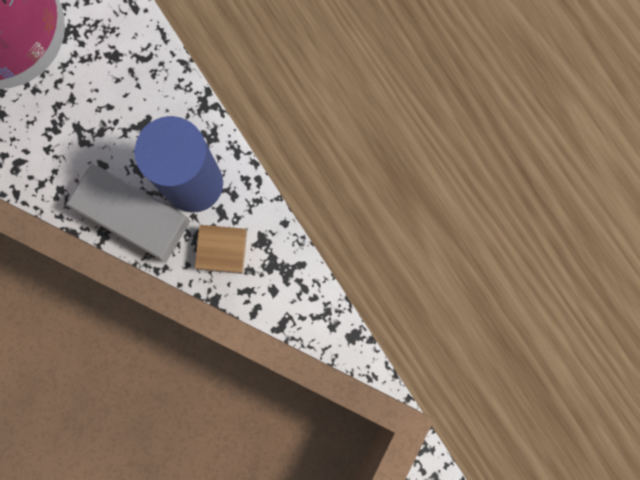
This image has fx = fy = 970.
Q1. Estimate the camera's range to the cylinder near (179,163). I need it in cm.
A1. That's 41.4 centimetres.

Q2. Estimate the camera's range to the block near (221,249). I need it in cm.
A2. That's 47.8 centimetres.

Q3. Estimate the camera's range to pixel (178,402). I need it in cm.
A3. That's 47.9 centimetres.

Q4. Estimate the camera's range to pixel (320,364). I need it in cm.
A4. That's 41.0 centimetres.

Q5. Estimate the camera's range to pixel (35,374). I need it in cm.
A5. That's 48.0 centimetres.

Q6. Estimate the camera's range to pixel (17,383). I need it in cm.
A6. That's 48.0 centimetres.

